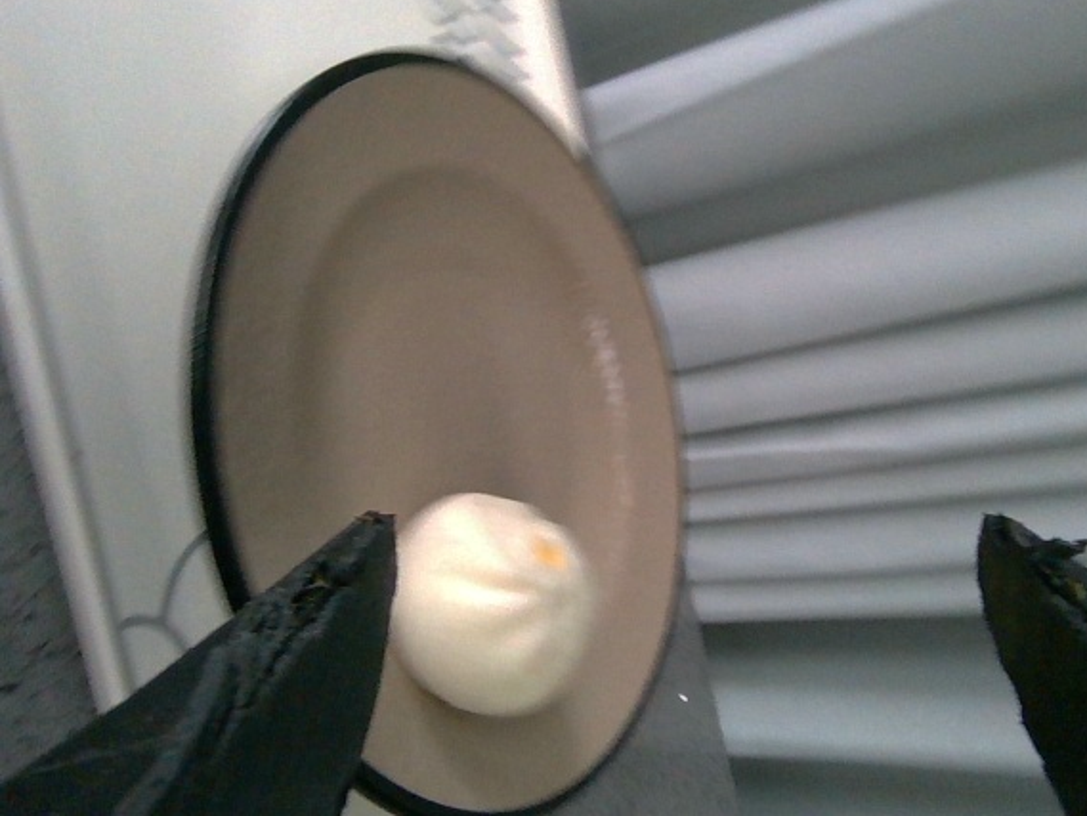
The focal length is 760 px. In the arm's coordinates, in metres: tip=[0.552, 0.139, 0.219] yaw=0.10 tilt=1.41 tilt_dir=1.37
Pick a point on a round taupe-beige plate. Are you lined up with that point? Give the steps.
Round taupe-beige plate: at (426, 327)
Spot straight below the gripper: (19, 691)
Gap right in the picture ≈ 0.050 m
Gap up in the picture ≈ 0.129 m
Picture right, in the arm's axes = (cos(yaw), sin(yaw)) = (cos(0.10), sin(0.10)) = (0.995, 0.100)
Picture up, in the arm's axes = (-sin(yaw), cos(yaw)) = (-0.100, 0.995)
Move = gap right × picture right + gap up × picture up = 0.050 × (0.995, 0.100) + 0.129 × (-0.100, 0.995) = (0.037, 0.133) m
New position = tip + move = (0.552, 0.139) + (0.037, 0.133) = (0.589, 0.272) m
Length of the move = √(0.037² + 0.133²) = 0.138 m
Lined up (within 0.02 m)? 0.138 ≥ 0.02, so no
